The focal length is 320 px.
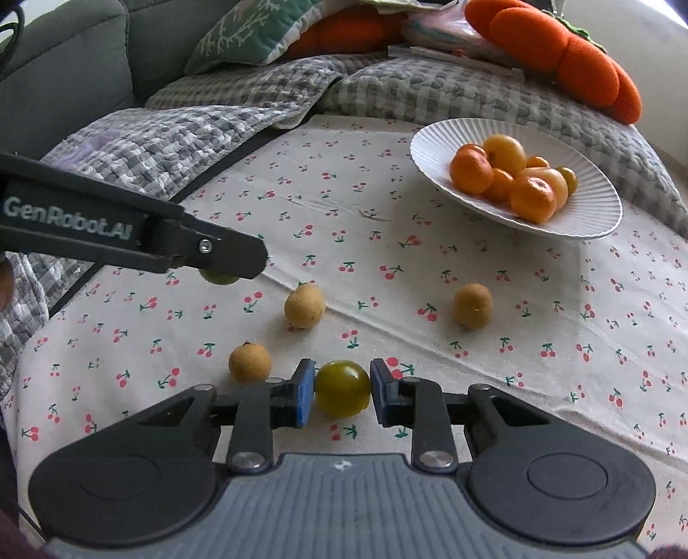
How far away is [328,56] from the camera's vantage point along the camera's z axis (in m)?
0.464

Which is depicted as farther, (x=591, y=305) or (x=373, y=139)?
(x=373, y=139)

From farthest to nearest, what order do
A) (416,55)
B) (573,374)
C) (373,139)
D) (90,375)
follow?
(416,55)
(373,139)
(90,375)
(573,374)

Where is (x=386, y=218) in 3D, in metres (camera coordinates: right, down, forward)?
(0.038, -0.063, 0.266)

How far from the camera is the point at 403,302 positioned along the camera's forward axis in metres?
0.210

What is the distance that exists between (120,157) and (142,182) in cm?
6.1

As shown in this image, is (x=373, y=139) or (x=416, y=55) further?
(x=416, y=55)

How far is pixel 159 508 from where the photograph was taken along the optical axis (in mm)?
38

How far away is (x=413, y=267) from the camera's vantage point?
9.04 inches

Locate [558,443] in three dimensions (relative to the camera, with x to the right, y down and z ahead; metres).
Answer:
(0.048, 0.034, 0.053)

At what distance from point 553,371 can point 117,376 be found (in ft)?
0.964

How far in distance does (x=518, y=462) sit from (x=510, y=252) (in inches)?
8.52

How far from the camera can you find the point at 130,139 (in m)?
0.318

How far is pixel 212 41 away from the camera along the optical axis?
45.7 cm

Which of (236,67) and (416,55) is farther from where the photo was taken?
(236,67)

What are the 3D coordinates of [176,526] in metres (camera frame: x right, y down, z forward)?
(-0.026, 0.037, 0.035)

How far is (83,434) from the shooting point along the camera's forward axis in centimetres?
15.0

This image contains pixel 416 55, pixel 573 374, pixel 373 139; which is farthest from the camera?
pixel 416 55

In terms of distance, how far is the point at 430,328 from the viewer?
7.70 inches

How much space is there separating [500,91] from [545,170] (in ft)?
0.667

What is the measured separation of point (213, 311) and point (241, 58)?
1.605 feet

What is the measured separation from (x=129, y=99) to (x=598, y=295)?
3.115 ft

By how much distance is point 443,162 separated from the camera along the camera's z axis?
28.0 centimetres
